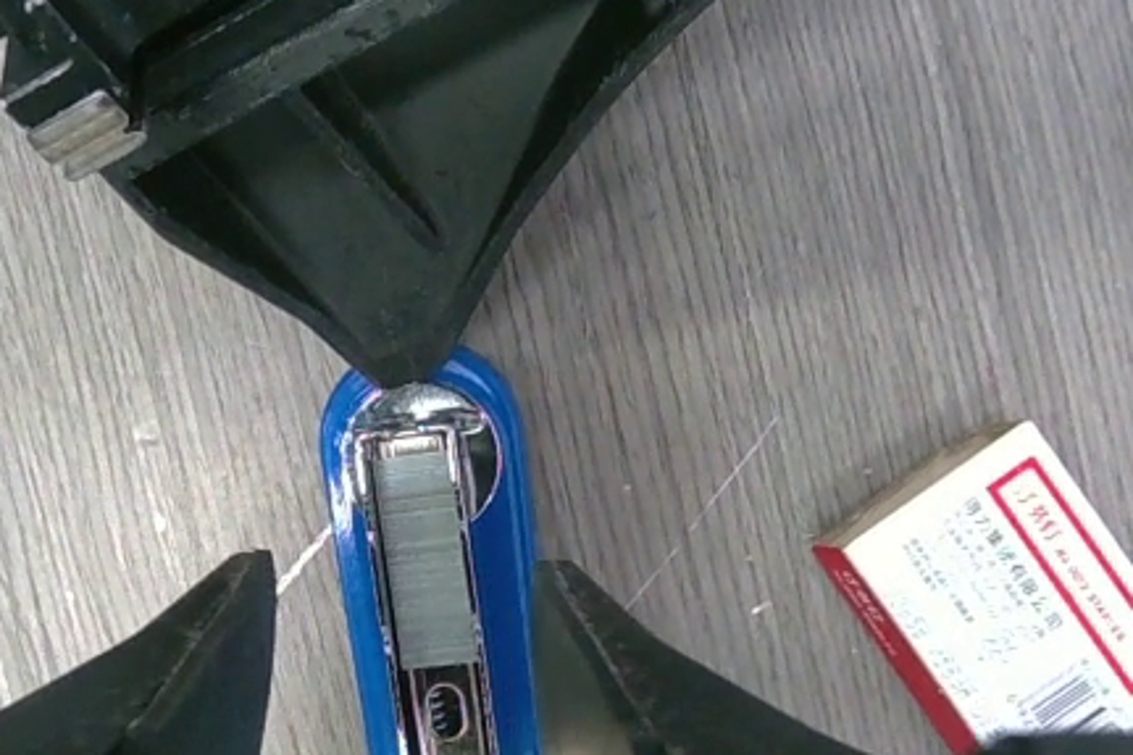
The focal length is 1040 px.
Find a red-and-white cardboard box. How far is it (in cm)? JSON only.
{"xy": [987, 574], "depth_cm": 17.0}
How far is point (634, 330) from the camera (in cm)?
18.8
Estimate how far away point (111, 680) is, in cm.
9.6
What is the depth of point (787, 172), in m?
0.184
